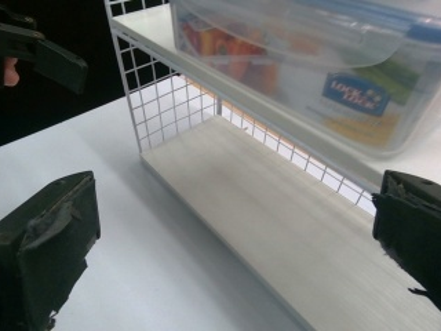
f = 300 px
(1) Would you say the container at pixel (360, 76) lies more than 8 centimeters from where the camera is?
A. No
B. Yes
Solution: B.
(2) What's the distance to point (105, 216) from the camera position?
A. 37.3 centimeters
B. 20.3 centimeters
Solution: A.
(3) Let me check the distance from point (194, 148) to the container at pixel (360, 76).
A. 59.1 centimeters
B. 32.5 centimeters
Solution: B.
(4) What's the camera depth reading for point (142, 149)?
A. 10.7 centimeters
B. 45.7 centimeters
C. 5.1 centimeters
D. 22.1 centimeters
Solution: B.
